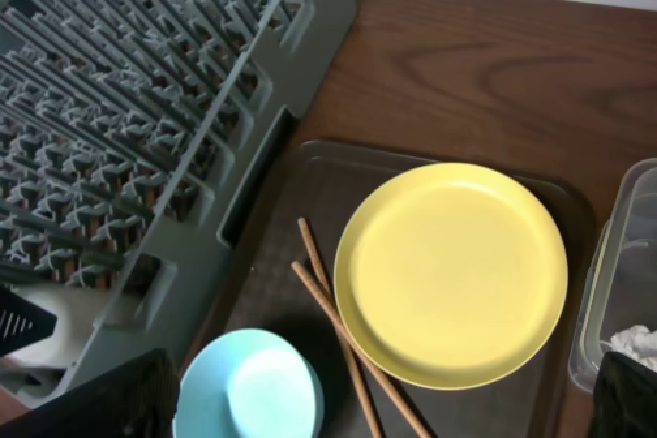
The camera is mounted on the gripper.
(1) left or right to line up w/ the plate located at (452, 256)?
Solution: Right
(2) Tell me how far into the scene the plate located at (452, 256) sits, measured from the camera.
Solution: 358 millimetres
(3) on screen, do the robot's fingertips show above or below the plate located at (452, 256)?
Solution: Below
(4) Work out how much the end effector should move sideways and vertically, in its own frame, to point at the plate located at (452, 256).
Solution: 59 millimetres to the right, then 96 millimetres down
